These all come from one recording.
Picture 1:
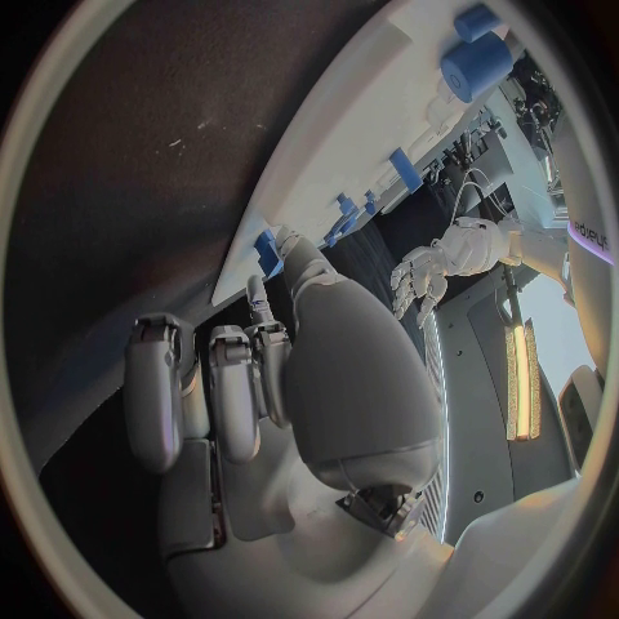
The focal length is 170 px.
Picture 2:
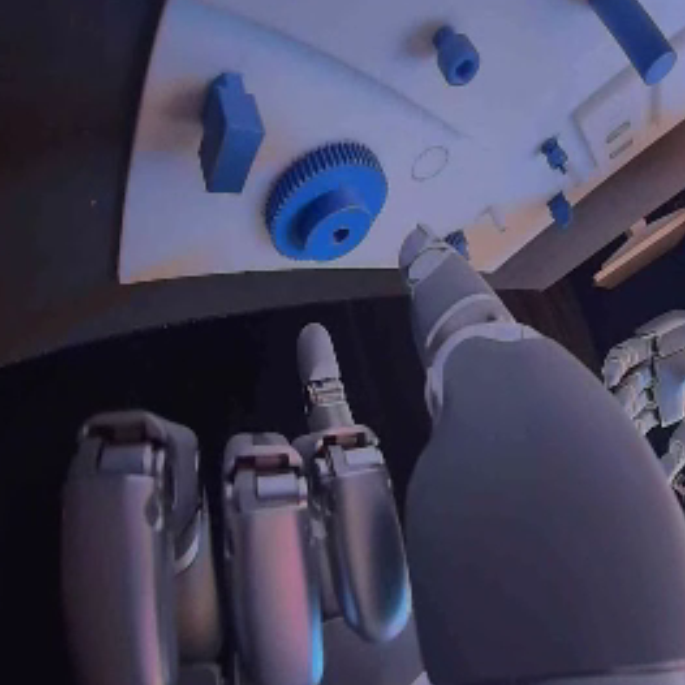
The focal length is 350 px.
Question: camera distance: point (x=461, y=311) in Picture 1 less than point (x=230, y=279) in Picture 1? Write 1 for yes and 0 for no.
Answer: 0

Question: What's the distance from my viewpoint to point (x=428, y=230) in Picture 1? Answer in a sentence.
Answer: The camera is 2037 mm from point (x=428, y=230) in Picture 1.

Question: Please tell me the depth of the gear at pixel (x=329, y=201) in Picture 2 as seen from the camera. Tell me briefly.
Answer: Estimated at 159 mm.

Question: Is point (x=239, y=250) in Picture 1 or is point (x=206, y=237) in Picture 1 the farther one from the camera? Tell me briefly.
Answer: Point (x=239, y=250) in Picture 1.

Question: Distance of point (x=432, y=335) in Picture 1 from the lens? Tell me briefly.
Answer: Looks like 2292 mm.

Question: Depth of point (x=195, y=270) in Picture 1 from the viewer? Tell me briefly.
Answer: Somewhere near 107 mm.

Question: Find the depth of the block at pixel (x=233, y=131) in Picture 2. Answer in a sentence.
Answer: The depth is 95 mm.

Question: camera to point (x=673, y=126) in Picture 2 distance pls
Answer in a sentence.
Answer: The camera is 230 mm from point (x=673, y=126) in Picture 2.

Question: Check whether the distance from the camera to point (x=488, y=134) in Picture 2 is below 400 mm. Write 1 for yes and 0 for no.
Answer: 1

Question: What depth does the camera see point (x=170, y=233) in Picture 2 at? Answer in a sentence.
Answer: Point (x=170, y=233) in Picture 2 sits about 151 mm away.

